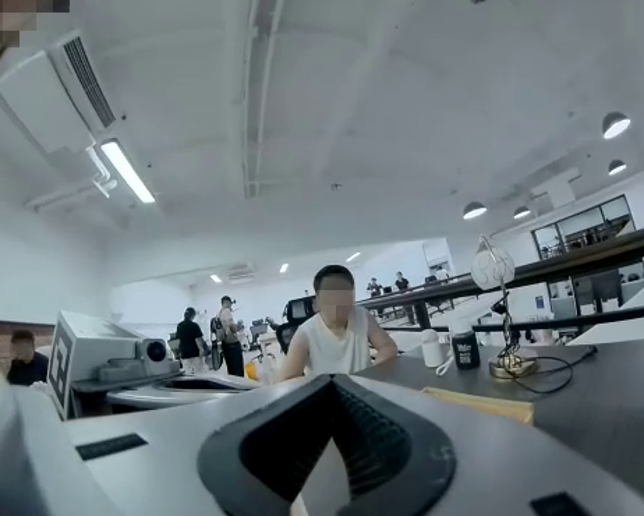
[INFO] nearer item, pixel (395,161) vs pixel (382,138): pixel (382,138)
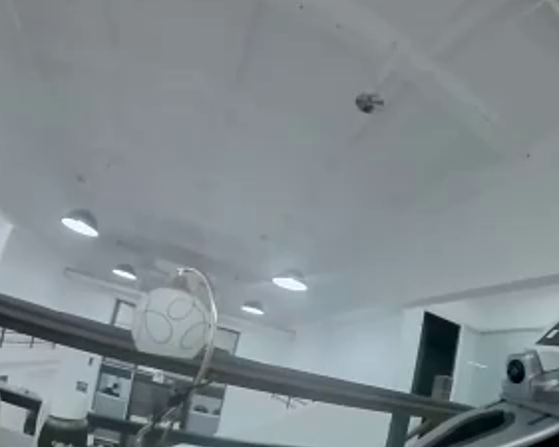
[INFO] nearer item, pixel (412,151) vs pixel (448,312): pixel (412,151)
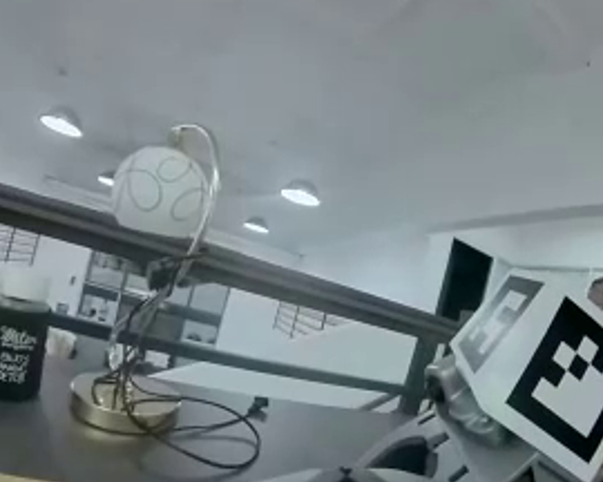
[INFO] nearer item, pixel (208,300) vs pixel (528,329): pixel (528,329)
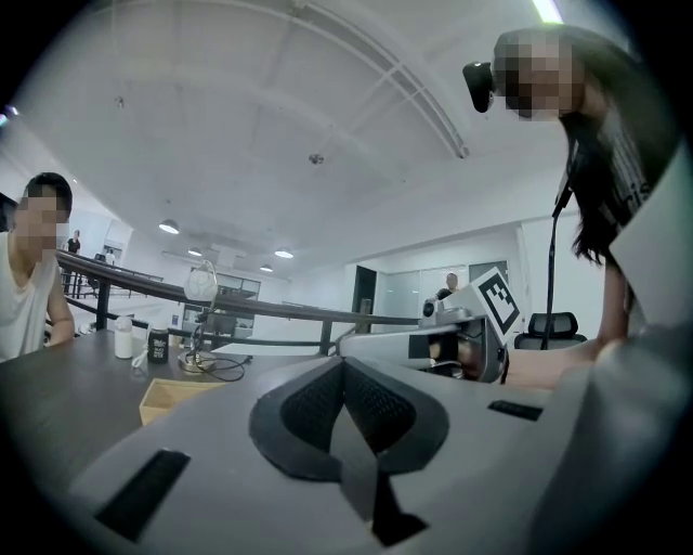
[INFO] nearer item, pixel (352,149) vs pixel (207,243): pixel (352,149)
